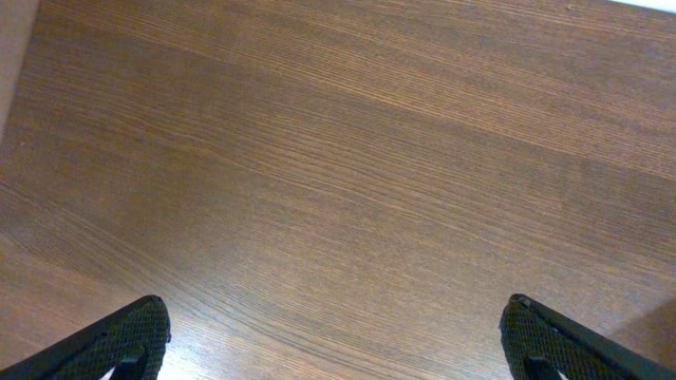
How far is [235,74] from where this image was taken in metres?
0.378

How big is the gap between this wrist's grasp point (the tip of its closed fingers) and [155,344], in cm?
4.8

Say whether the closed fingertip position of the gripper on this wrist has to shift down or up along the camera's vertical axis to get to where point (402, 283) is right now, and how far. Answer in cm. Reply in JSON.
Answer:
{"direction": "down", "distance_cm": 6.0}

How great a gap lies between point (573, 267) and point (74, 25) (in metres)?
0.613

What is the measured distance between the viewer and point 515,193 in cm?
33.5

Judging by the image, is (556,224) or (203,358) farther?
(203,358)

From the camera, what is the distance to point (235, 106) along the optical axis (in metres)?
0.377

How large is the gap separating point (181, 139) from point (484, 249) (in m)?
0.344

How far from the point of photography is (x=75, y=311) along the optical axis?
393 mm

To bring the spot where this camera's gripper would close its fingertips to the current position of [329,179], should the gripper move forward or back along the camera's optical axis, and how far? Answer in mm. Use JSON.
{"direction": "forward", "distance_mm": 265}

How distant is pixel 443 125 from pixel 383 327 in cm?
21.4

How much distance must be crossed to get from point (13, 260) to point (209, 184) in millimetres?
265

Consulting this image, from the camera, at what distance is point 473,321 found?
1.101 ft

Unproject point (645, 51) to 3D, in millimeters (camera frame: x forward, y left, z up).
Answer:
(324, -292, 134)

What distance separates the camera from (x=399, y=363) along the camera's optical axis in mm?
343

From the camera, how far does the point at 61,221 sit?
0.400 meters

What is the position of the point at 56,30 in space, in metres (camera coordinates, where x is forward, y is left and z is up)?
(0.411, 0.343, 0.195)

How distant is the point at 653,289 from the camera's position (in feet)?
1.038

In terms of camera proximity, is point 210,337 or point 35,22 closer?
point 210,337

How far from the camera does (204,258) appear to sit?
0.375 meters

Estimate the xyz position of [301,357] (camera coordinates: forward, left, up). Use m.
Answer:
(0.357, 0.040, -0.174)

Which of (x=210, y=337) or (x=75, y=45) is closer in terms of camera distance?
(x=210, y=337)

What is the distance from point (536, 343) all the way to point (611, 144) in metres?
0.336

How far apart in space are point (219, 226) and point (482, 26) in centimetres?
34.5

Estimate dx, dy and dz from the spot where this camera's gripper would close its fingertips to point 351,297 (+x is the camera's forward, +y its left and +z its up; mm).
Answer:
(257, -13, -75)
